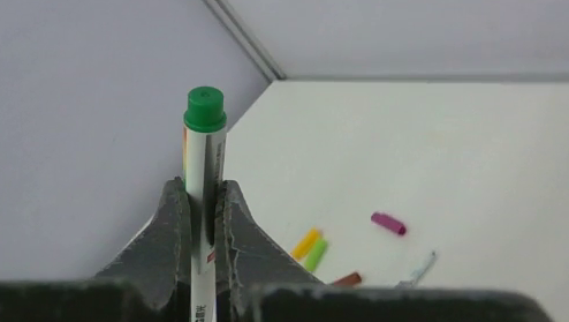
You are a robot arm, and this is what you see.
* **farther from viewpoint the spot at (x=100, y=203) vs the spot at (x=501, y=81):** The spot at (x=100, y=203).
* **the spot at (x=518, y=140) distance to camera:** 51.7 cm.
* **camera range to the spot at (x=491, y=72):** 61.9 cm.
* **distance between the spot at (x=501, y=81) and the spot at (x=491, y=72):** 2.5 cm.
